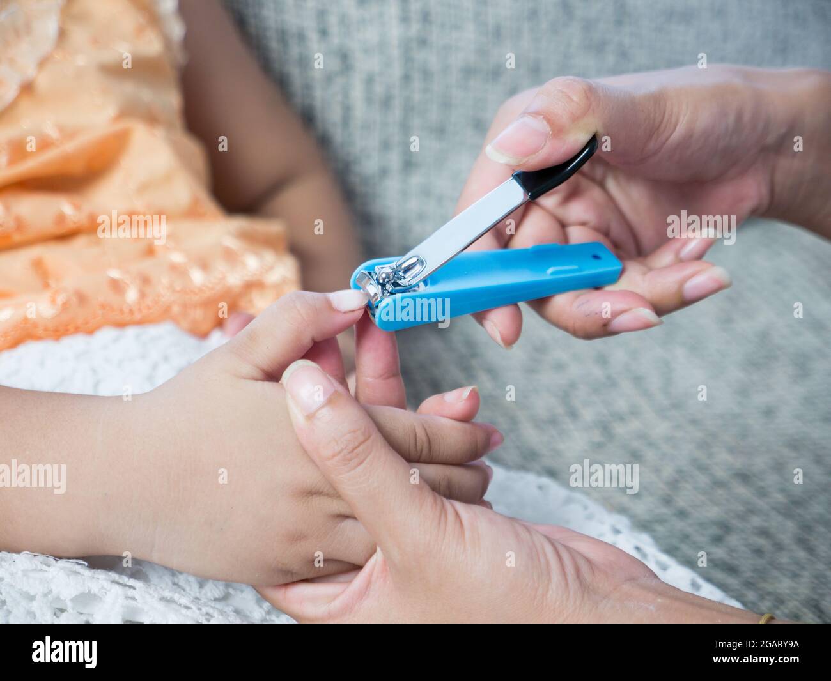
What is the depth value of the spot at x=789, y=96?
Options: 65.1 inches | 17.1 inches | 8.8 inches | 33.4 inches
17.1 inches
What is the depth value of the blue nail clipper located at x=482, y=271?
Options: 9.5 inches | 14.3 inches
14.3 inches
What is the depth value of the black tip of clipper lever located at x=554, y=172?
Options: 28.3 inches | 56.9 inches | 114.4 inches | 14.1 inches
14.1 inches
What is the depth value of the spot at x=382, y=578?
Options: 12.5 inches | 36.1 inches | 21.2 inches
12.5 inches
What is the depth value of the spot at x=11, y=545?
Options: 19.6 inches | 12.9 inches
12.9 inches
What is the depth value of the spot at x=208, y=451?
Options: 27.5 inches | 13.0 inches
13.0 inches
